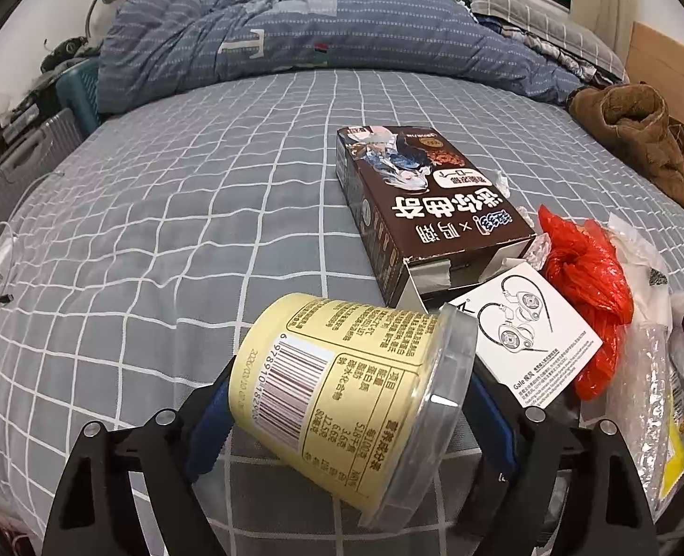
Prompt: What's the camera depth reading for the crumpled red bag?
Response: 12.1 cm

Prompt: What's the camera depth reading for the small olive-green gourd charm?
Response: not visible

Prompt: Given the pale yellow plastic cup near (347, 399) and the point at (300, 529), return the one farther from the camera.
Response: the point at (300, 529)

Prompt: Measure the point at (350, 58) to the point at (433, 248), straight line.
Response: 69.8 cm

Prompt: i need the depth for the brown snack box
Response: 15.2 cm

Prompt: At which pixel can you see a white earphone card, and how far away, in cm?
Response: (535, 338), 11.2 cm

